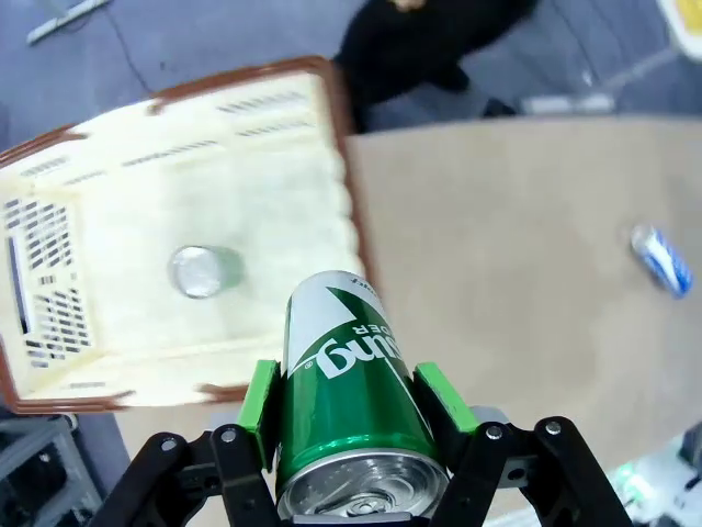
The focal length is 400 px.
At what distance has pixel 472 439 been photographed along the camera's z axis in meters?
0.098

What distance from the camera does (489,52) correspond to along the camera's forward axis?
132.0 centimetres

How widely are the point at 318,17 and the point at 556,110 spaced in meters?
0.992

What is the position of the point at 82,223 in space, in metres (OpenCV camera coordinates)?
(-0.370, -0.065, 0.463)

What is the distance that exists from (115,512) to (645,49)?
2310 mm

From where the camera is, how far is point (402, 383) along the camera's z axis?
0.416 ft

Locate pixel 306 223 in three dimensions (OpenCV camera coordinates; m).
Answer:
(-0.053, -0.058, 0.484)

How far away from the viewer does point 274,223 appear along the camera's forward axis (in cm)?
48.2

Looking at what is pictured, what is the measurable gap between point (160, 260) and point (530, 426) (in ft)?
1.883

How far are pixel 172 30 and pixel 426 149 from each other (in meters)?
1.336

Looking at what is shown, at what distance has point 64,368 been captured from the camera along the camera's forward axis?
1.256 feet

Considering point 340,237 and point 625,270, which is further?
point 625,270

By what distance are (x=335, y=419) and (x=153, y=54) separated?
1629 mm

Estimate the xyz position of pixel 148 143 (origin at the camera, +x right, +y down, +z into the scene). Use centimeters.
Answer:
(-20.7, -13.1, 36.0)

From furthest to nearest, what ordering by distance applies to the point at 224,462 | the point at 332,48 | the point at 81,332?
the point at 332,48 > the point at 81,332 > the point at 224,462

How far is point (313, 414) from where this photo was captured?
112 mm

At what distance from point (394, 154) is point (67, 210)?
0.446 metres

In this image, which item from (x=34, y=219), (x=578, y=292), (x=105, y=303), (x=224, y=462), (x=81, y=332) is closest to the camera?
(x=224, y=462)

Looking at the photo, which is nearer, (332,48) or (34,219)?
(34,219)

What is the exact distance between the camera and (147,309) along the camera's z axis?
1.569 feet

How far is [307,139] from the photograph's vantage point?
18.65 inches

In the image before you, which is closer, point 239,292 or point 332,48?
point 239,292

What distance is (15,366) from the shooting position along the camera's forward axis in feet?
0.959
